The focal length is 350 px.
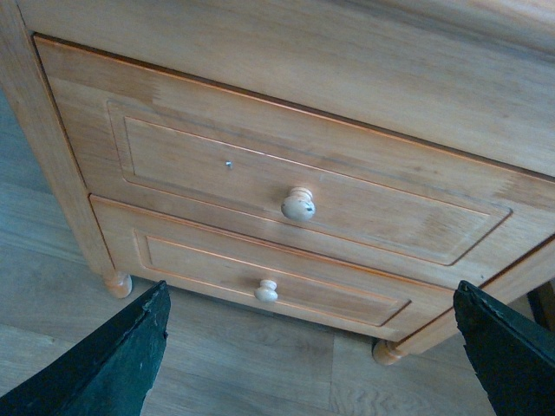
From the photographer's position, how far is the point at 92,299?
51.3 cm

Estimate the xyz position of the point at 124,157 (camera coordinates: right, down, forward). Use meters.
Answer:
(-0.119, -0.043, 0.266)

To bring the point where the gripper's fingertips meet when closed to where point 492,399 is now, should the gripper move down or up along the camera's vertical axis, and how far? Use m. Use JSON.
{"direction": "down", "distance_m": 0.024}

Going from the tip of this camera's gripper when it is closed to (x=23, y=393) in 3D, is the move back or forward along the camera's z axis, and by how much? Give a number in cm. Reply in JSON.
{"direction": "back", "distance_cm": 4.1}

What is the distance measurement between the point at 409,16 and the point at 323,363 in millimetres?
480

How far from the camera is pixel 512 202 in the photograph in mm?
230

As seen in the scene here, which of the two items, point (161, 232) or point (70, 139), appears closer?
point (70, 139)

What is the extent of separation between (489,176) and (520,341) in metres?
0.172

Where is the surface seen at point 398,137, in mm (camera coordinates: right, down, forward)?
(73, -45, 208)

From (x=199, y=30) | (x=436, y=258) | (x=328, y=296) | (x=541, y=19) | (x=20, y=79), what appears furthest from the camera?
(x=328, y=296)

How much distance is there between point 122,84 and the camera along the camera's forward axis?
0.708 feet

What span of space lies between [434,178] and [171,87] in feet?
0.582

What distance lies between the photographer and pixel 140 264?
15.85 inches

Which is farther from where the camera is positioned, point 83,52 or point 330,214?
point 330,214

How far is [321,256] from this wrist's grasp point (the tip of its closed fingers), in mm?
223

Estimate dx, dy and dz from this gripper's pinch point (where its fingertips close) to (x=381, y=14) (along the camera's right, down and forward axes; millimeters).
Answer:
(39, -113, 56)

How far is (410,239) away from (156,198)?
0.215m

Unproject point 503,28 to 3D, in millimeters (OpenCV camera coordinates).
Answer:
(96, -78, 146)

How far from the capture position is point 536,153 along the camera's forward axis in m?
0.198

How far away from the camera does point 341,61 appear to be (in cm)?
17.8

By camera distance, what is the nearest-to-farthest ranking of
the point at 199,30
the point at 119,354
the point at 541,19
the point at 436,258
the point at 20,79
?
the point at 119,354
the point at 541,19
the point at 199,30
the point at 20,79
the point at 436,258

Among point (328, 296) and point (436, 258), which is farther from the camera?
point (328, 296)

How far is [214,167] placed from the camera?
0.841 feet

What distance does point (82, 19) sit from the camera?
0.616 feet

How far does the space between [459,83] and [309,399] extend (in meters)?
0.452

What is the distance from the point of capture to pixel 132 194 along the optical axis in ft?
0.986

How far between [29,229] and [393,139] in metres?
0.604
